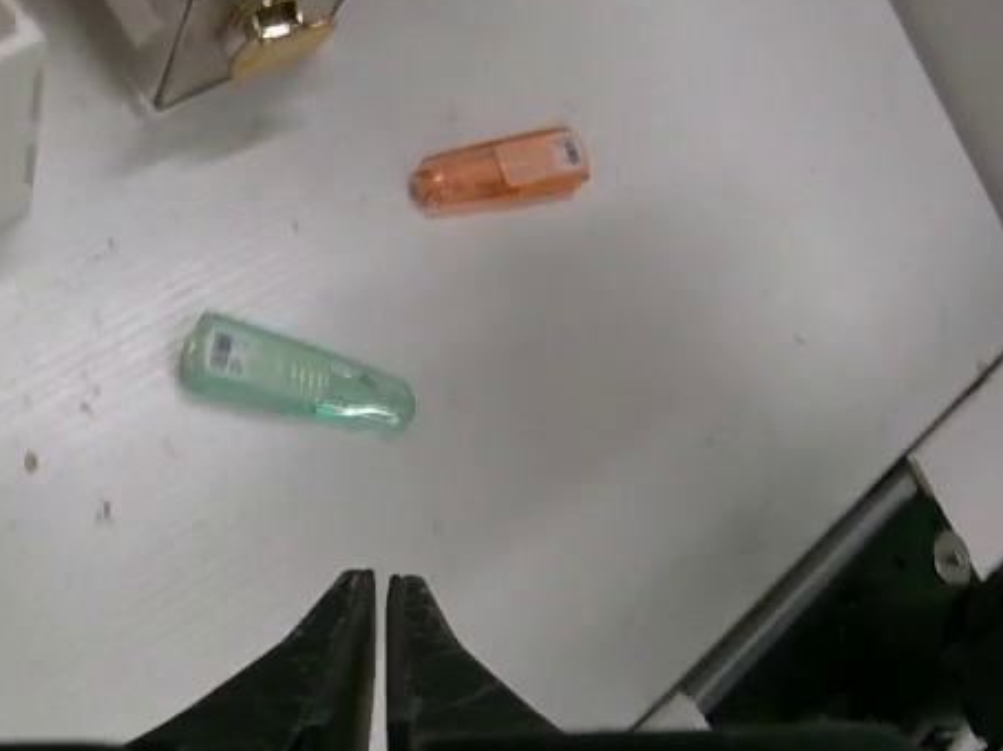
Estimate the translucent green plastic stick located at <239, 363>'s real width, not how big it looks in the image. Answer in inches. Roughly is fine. 1 in
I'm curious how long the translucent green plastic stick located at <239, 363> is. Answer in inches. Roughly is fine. 3 in
